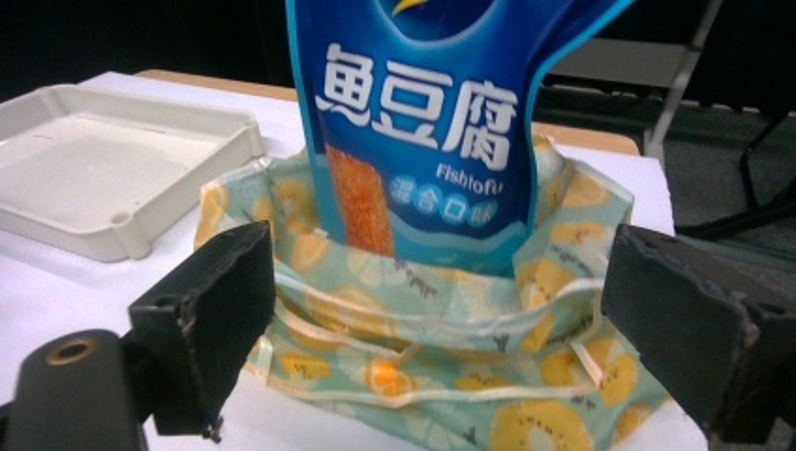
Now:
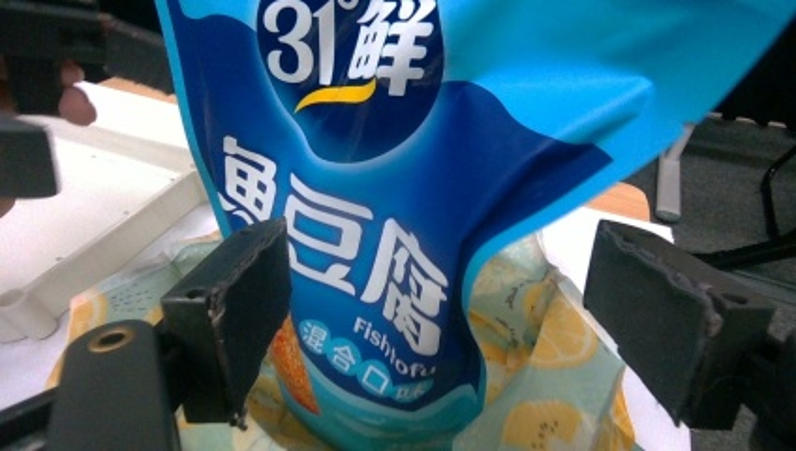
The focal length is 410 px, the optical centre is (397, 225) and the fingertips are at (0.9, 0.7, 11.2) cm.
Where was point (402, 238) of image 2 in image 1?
[477, 89]
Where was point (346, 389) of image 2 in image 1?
[426, 230]
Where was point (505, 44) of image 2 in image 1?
out of view
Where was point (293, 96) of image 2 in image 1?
[393, 2]
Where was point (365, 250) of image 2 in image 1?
[445, 111]
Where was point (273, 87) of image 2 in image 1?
[377, 0]
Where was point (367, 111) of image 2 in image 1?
[452, 0]
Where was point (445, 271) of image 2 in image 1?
[516, 90]
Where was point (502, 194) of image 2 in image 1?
[553, 30]
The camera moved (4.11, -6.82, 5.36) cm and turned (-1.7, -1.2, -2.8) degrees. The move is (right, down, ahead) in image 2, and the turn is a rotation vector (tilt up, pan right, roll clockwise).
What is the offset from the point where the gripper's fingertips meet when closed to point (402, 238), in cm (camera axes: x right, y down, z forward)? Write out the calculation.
In image 1: (477, 89)
Lens distortion: small
With the camera's turn undone = (477, 89) rotated by (1.7, 1.2, 2.8) degrees = (494, 79)
Parallax in y = 79 - 238 = -159 px
Pixels from centre = 79 - 225 = -146 px
Depth = (focal length * move down - pixels from centre * move ahead) / parallax = (410 * (-6.82) - (-146) * 5.36) / (-159) = (-2796.2 - (-782.56)) / (-159) = -2013.64 / (-159) = 12.7 cm
Right of the camera = (x - centre x) * depth / focal length = (402 - 397) * 12.7 / 410 = 0.2 cm
Down from the camera = (y - centre y) * depth / focal length = (238 - 225) * 12.7 / 410 = 0.4 cm
Offset = (right, down, depth) - fingertips = (0.2, 0.4, 12.7) - (0.9, 0.7, 11.2) = (-0.7, -0.3, 1.5) cm
Between the fingers? maybe
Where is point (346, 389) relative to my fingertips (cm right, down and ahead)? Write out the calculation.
In image 1: (426, 230)
Lens distortion: small
With the camera's turn undone = (426, 230) rotated by (1.7, 1.2, 2.8) degrees = (435, 219)
Parallax in y = 219 - 389 = -170 px
Pixels from centre = 219 - 225 = -6 px
Depth = (focal length * move down - pixels from centre * move ahead) / parallax = (410 * (-6.82) - (-6) * 5.36) / (-170) = (-2796.2 - (-32.16)) / (-170) = -2764.04 / (-170) = 16.3 cm
Right of the camera = (x - centre x) * depth / focal length = (346 - 397) * 16.3 / 410 = -2.0 cm
Down from the camera = (y - centre y) * depth / focal length = (389 - 225) * 16.3 / 410 = 6.5 cm
Offset = (right, down, depth) - fingertips = (-2.0, 6.5, 16.3) - (0.9, 0.7, 11.2) = (-2.9, 5.8, 5.1) cm
Between the fingers? no
